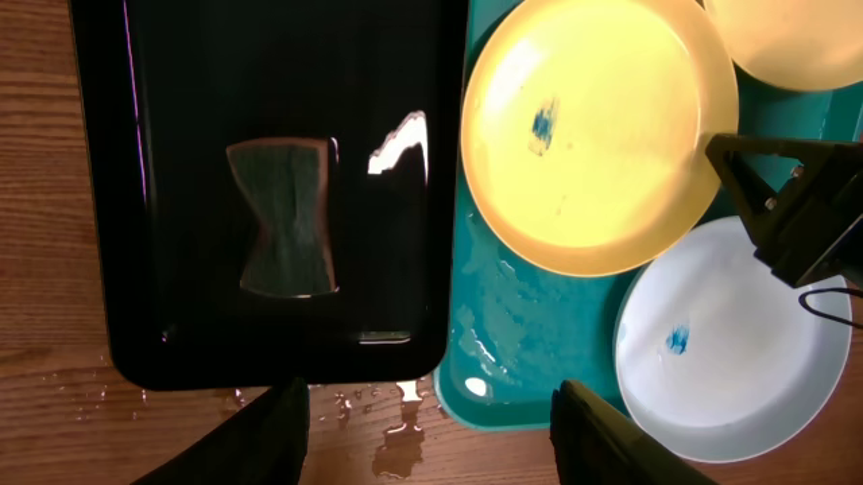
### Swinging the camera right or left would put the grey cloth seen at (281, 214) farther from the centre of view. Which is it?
Right.

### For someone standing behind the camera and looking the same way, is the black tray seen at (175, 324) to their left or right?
Left.

